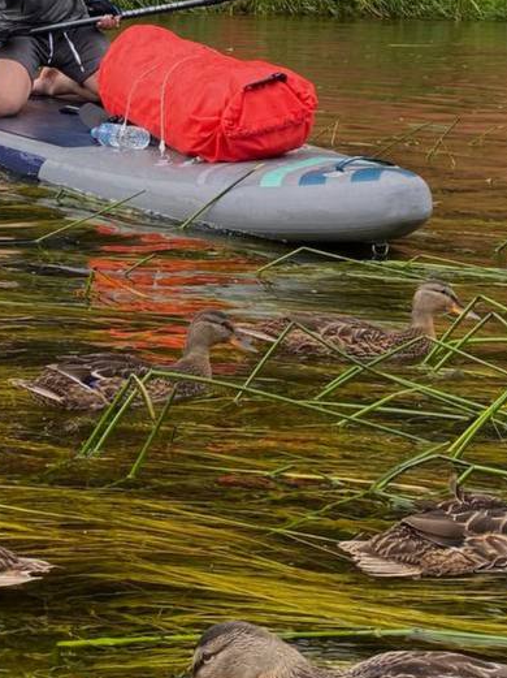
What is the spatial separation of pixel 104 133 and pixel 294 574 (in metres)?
5.02

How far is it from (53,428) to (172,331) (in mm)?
1150

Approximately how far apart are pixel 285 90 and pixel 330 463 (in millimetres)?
3442

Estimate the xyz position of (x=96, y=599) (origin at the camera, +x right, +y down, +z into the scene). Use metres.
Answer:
(-0.30, 0.49, 3.29)

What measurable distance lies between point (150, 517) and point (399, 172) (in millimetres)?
3336

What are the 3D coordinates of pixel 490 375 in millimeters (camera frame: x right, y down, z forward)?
(672, 99, 4866)

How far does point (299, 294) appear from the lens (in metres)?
6.08

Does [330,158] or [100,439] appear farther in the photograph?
[330,158]

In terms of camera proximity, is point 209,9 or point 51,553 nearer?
point 51,553

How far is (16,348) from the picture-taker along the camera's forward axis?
519 cm

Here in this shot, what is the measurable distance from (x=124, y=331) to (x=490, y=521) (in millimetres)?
2220

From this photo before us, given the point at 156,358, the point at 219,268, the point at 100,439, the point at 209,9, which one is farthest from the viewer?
the point at 209,9

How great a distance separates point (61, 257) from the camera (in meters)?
6.70

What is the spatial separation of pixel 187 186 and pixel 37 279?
46.4 inches

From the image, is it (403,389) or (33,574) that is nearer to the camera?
(33,574)

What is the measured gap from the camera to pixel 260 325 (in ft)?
17.5

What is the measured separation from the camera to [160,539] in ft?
11.6

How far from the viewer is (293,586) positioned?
10.9 feet

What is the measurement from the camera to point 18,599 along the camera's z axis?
3.29 m

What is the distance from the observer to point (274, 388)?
187 inches

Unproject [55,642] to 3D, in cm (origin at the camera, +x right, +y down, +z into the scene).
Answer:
(-36, 54, 309)

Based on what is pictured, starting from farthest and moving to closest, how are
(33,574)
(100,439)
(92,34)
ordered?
1. (92,34)
2. (100,439)
3. (33,574)

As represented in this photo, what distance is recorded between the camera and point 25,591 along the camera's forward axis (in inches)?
131
